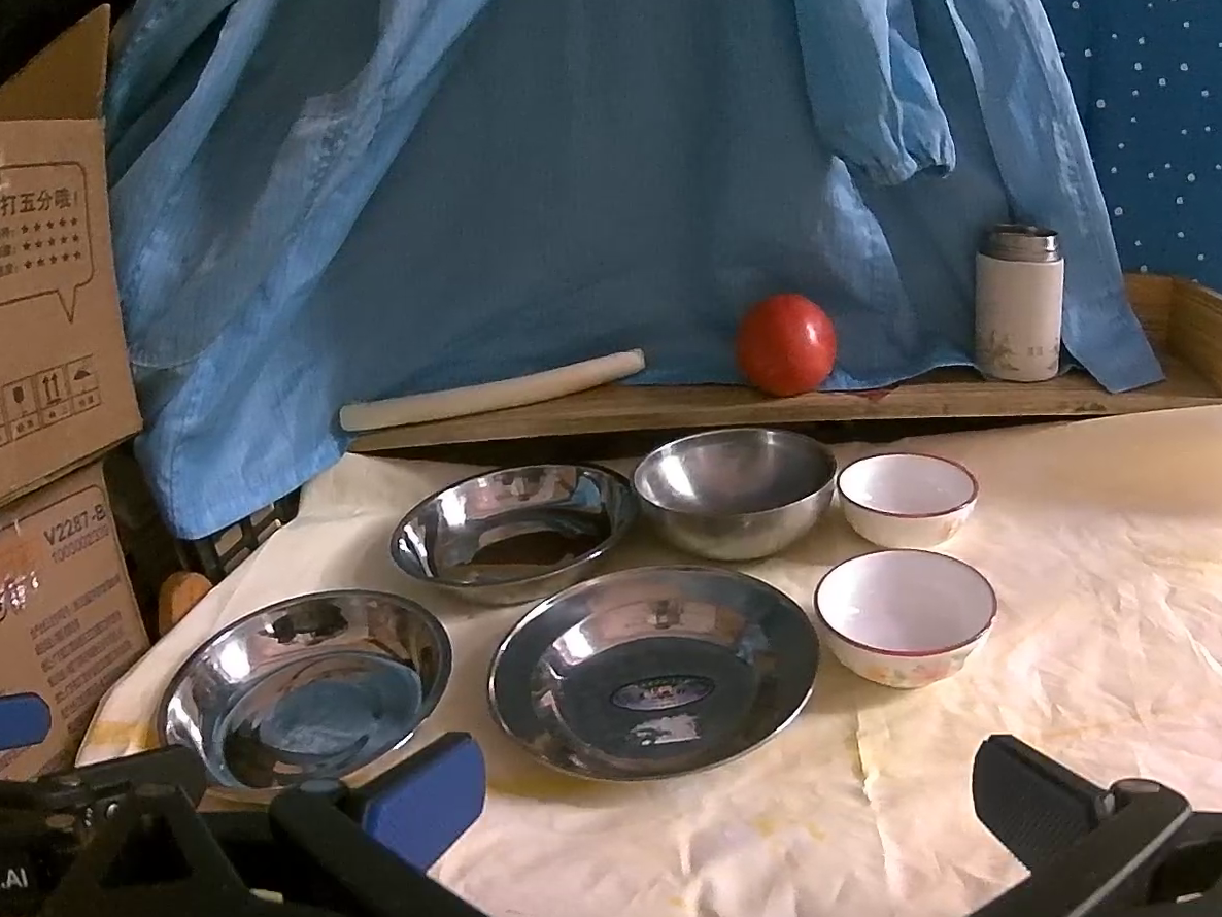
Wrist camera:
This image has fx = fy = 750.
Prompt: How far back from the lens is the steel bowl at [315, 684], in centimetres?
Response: around 33.5 centimetres

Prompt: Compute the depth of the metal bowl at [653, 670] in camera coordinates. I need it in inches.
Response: around 12.6 inches

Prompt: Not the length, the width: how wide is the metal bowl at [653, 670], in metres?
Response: around 0.133 metres

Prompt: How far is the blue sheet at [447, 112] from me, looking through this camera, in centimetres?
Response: around 42.7 centimetres

